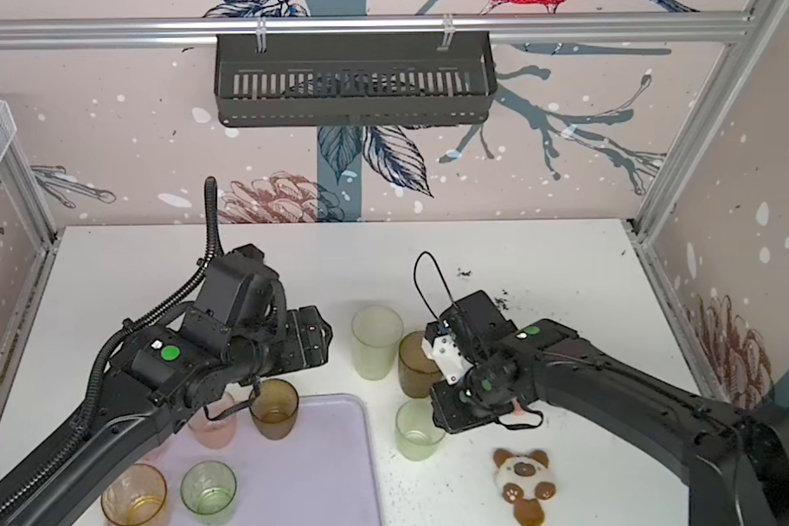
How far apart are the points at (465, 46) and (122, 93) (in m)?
0.556
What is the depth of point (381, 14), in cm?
95.4
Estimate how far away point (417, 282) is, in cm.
83.7
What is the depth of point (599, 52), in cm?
99.4
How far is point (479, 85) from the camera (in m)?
0.945
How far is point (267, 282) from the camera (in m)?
0.580
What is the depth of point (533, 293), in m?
1.119
